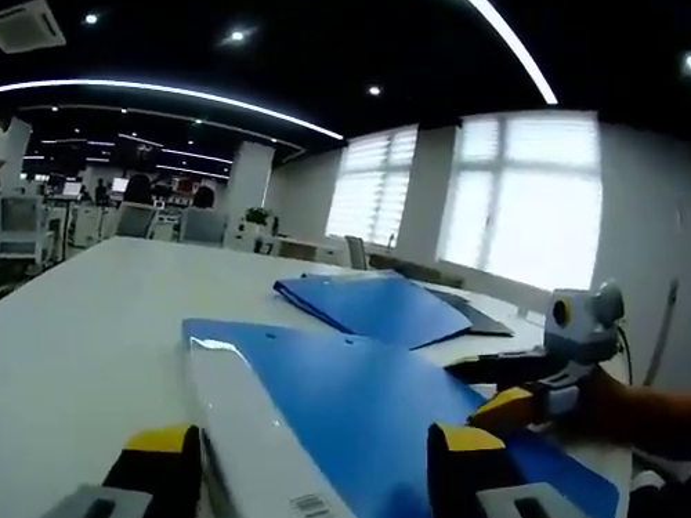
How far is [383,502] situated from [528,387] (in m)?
0.159

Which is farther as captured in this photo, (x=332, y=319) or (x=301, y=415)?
(x=332, y=319)

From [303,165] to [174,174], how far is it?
275.4 cm

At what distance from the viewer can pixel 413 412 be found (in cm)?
18.9

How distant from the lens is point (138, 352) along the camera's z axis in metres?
0.172

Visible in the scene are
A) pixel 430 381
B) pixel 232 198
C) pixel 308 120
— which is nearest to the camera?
pixel 430 381

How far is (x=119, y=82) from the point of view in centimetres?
258.5

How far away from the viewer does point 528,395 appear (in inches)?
6.87

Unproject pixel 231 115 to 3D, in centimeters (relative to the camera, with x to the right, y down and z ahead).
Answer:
(-198.4, -268.5, 457.7)

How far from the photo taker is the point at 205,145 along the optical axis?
525.2 centimetres

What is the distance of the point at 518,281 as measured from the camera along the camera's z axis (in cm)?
232.1

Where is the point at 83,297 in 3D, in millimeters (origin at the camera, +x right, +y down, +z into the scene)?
(-291, 34, 227)

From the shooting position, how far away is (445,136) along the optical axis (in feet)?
10.706

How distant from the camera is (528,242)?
2.292m

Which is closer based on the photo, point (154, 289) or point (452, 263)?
point (154, 289)

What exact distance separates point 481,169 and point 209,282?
309.7 centimetres

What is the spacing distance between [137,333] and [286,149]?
6164 mm
